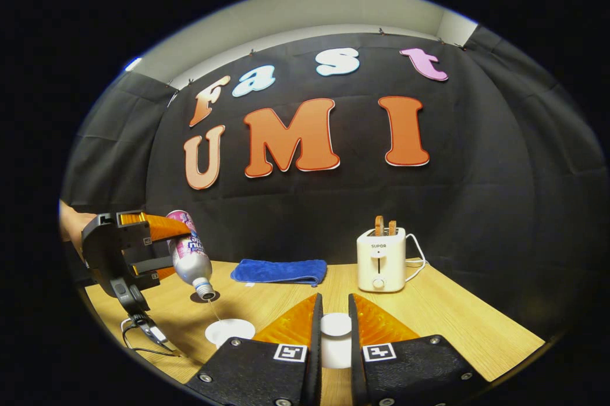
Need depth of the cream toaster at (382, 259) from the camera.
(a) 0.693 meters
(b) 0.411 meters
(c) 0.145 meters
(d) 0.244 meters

(b) 0.411 meters

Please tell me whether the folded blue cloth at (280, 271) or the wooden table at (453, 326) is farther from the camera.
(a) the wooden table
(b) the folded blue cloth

(b) the folded blue cloth

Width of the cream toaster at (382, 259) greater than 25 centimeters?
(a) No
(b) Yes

(a) No

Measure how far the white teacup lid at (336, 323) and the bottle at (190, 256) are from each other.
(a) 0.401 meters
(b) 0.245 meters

(b) 0.245 meters

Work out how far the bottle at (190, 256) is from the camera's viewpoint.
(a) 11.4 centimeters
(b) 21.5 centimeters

(b) 21.5 centimeters

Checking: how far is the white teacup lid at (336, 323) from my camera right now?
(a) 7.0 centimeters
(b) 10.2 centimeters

(b) 10.2 centimeters

